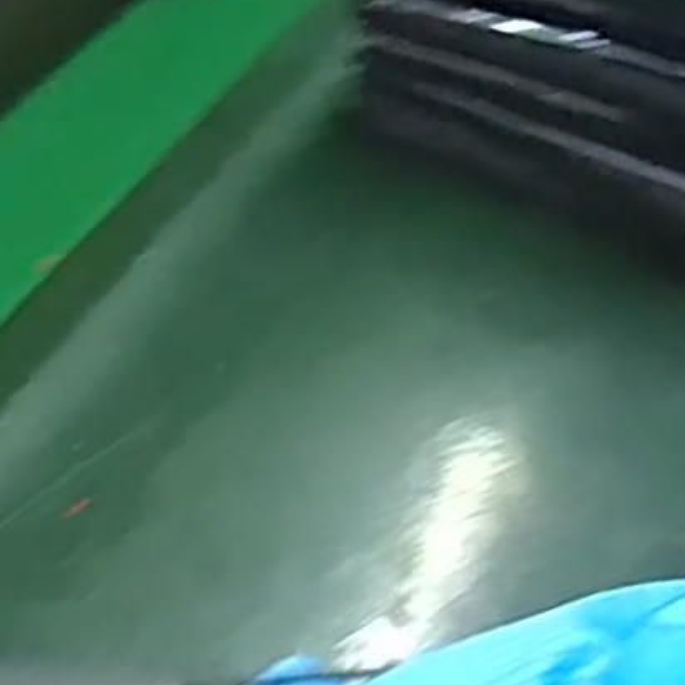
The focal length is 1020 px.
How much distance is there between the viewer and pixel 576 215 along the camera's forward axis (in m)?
0.637

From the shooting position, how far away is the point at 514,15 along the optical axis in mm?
608

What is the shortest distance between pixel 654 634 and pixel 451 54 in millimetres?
386

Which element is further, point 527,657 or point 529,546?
point 529,546

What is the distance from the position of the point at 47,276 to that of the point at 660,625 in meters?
0.387

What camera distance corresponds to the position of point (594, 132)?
2.071 ft

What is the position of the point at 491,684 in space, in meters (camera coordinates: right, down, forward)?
(0.049, 0.116, 0.359)

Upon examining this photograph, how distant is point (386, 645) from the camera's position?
497 mm

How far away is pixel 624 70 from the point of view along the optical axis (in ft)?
1.964

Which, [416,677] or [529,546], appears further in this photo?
[529,546]

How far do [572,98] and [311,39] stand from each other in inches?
8.56

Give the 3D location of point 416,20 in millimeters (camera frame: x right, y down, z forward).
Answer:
(43, -196, 634)

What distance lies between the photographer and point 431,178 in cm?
66.9

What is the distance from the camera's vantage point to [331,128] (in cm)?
69.0

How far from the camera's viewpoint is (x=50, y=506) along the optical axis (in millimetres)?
493

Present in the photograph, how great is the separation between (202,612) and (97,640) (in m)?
0.053

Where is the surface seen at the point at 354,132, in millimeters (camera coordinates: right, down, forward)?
(6, -140, 687)

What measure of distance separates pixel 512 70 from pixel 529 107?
25 millimetres

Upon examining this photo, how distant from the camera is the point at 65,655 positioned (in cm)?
46.6

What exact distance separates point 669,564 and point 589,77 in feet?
0.904
